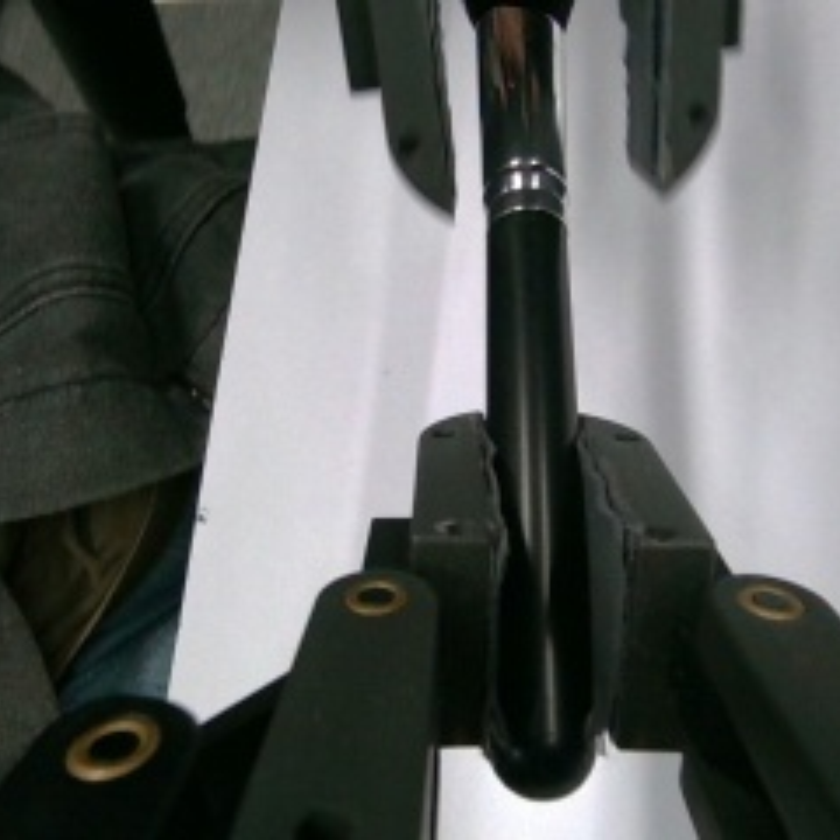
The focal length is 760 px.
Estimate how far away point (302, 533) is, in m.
0.185
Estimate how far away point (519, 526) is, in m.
0.088
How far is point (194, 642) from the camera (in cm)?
18.0
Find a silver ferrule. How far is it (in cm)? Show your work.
Pixel: (519, 57)
Edges: (479, 114), (560, 113)
Size in pixels = sqrt((560 - 479)^2 + (114 - 113)^2) = 81 px
True size ≈ 1.2 cm
Distance from the camera = focal length * true size / size in pixels = 760 * 1.2 / 81 = 11.3 cm
